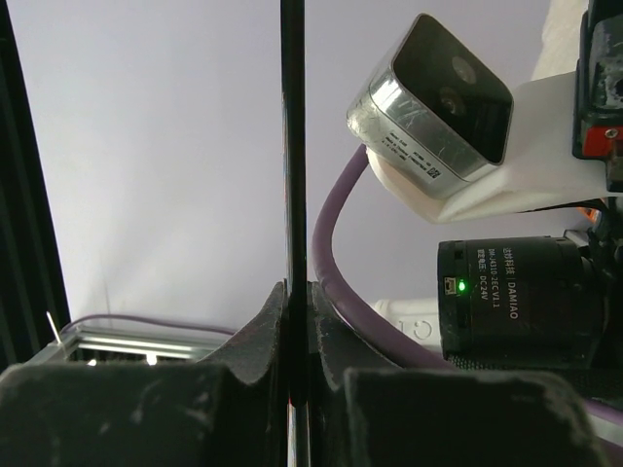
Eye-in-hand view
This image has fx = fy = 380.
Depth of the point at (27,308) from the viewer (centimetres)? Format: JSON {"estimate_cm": 191.5}
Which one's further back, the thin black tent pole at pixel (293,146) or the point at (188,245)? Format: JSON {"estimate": "point at (188,245)"}
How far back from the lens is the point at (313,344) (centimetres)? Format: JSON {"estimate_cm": 8.6}
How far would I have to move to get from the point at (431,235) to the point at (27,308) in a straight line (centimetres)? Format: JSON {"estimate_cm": 210.7}
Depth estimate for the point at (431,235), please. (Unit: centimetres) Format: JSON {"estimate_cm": 65.2}
